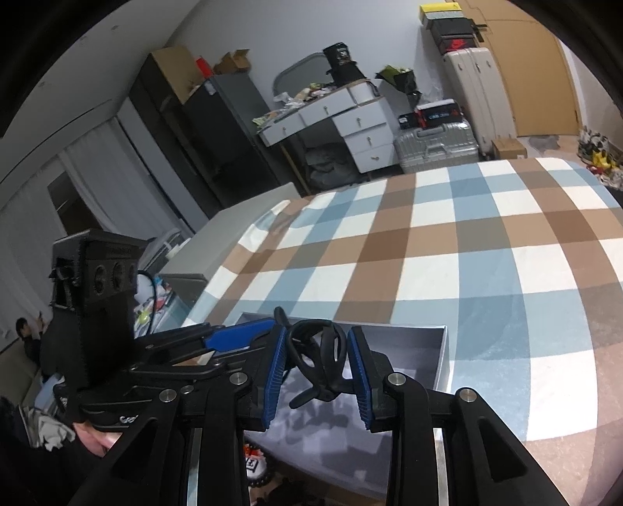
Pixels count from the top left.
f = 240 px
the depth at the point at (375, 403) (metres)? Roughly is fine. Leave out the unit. 0.07
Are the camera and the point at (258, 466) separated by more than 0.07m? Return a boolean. True
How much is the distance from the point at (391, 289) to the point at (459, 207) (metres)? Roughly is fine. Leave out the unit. 0.17
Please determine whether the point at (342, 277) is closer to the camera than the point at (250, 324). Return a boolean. False
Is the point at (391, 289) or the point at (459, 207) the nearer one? point at (391, 289)
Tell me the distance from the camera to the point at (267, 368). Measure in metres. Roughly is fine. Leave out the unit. 0.08
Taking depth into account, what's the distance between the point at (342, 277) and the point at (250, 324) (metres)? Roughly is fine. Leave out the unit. 0.15
